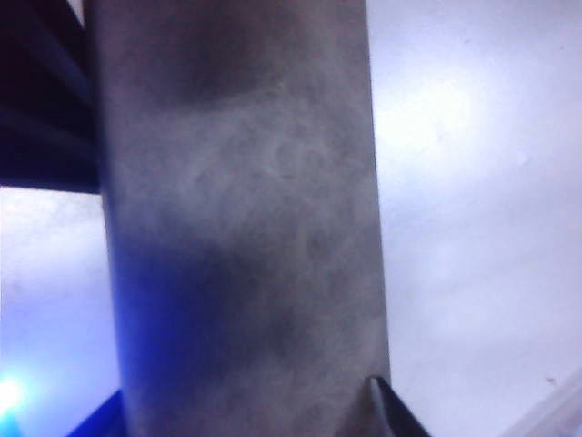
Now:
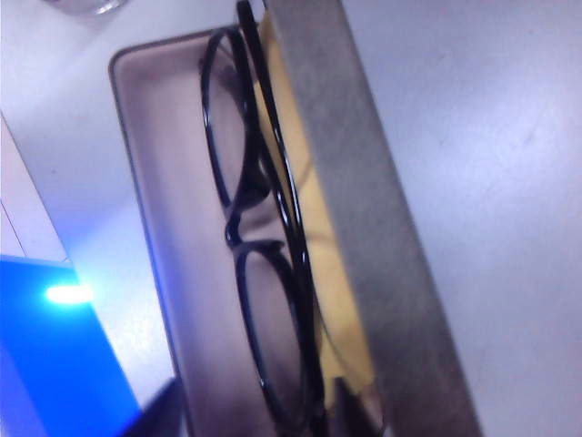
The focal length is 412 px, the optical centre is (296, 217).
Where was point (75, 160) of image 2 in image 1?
out of view
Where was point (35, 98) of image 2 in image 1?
out of view
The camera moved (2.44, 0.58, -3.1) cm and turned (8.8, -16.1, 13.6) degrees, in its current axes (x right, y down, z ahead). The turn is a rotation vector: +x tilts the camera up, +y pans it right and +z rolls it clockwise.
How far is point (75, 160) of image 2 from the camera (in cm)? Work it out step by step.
In image 1: out of view, so can't triangulate
Depth ≈ 20.1 cm
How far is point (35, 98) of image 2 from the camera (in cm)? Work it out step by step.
In image 1: out of view, so can't triangulate
Depth ≈ 21.3 cm
